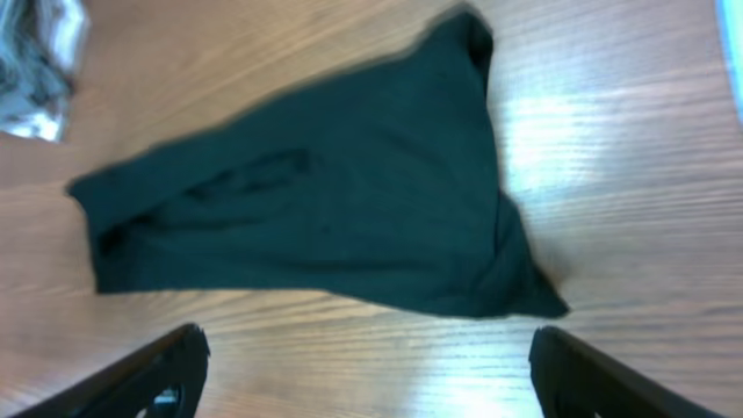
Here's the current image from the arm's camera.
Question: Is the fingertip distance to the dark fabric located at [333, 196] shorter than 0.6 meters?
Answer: yes

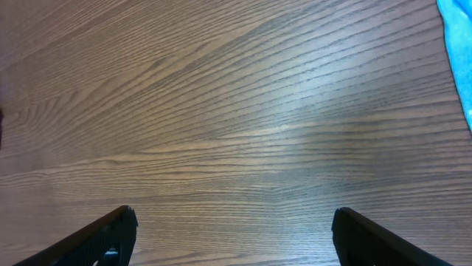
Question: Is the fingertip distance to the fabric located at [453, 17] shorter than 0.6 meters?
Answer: yes

